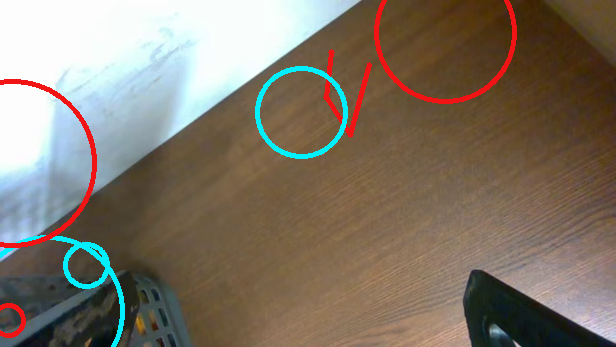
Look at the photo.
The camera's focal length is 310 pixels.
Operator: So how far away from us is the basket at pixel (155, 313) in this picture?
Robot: Its depth is about 430 millimetres.
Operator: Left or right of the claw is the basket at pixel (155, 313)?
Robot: Left!
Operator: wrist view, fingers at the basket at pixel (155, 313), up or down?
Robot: Move the hand down.
